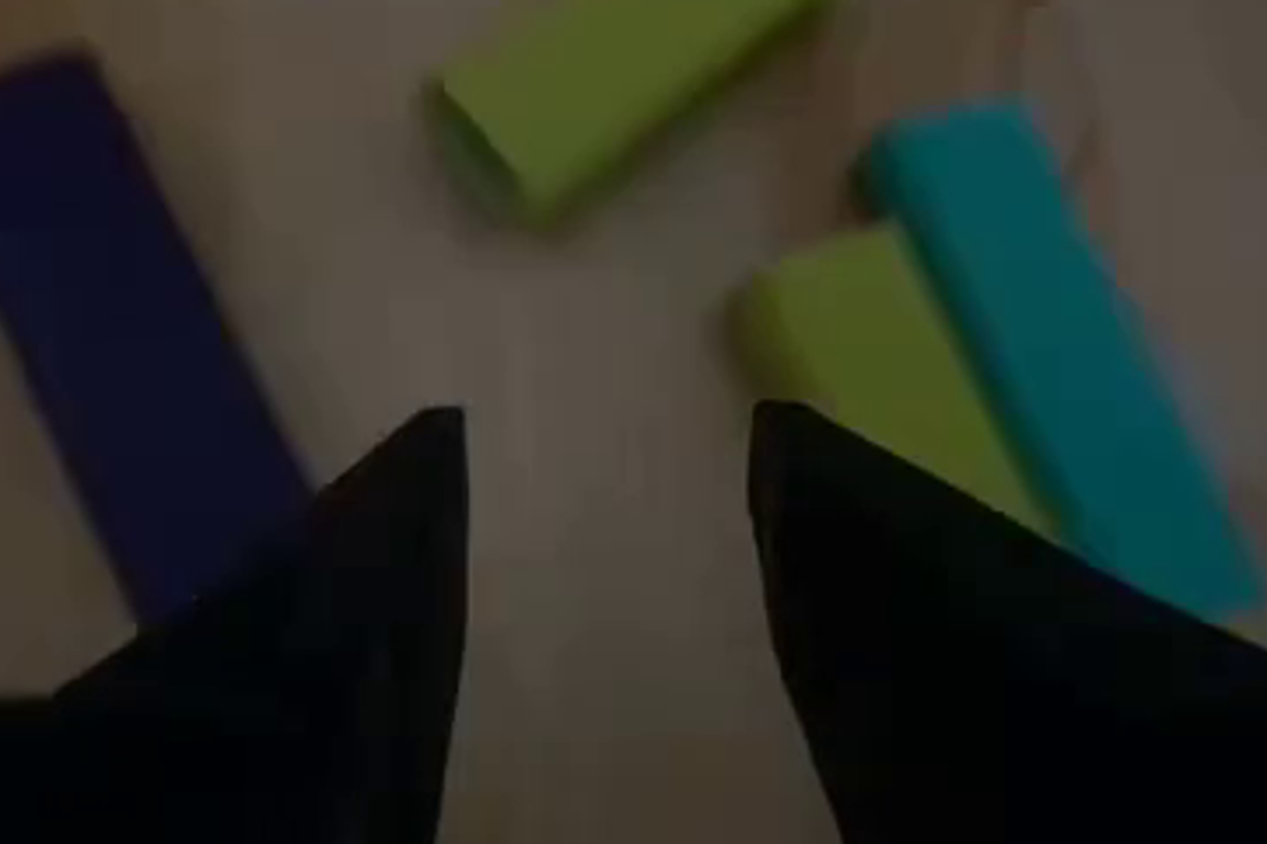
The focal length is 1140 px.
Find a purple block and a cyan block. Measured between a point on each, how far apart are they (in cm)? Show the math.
Purple block: at (96, 330), depth ≈ 13.9 cm
Cyan block: at (1062, 348), depth ≈ 15.3 cm
Gap across the image ≈ 12.5 cm
Depth gap = 15.3 - 13.9 = 1.4 cm
Distance = √(gap across the image² + depth gap²) = √(12.5² + 1.4²) = 12.6 cm
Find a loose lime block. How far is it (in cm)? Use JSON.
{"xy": [649, 22], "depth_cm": 16.4}
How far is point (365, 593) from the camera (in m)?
0.067
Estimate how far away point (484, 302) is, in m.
0.160
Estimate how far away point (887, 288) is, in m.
0.154
